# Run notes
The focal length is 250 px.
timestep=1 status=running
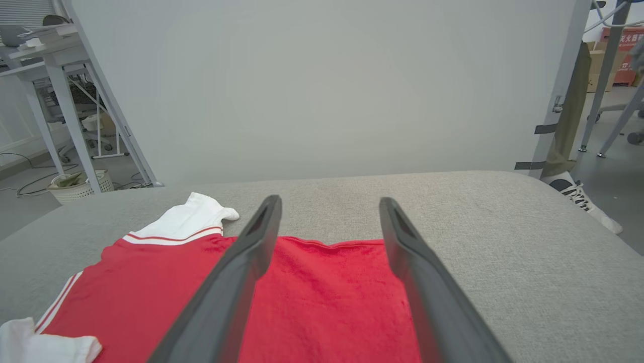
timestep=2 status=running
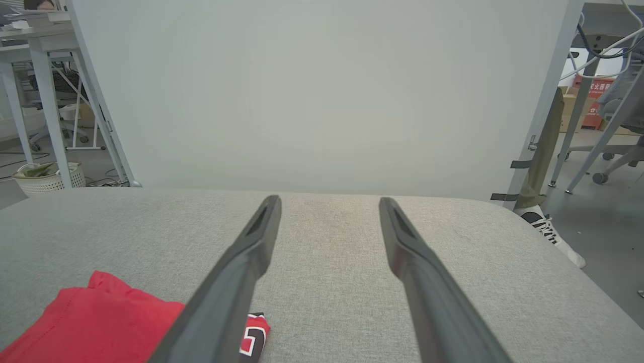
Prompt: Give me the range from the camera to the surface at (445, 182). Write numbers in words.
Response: Sixty-six centimetres

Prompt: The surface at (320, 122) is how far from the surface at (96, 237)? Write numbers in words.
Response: Fifty centimetres

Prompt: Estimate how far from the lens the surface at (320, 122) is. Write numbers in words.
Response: Sixty-five centimetres

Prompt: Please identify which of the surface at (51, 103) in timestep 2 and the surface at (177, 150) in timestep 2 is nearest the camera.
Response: The surface at (177, 150) in timestep 2

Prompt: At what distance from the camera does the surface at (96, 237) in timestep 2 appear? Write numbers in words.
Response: Thirty-seven centimetres

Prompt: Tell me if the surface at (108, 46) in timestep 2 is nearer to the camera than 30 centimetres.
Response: No

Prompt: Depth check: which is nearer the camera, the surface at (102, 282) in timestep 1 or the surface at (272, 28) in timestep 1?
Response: The surface at (102, 282) in timestep 1

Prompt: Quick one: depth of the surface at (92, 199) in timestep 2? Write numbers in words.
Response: Forty-nine centimetres

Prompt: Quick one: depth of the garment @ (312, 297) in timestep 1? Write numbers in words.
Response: Twenty-six centimetres

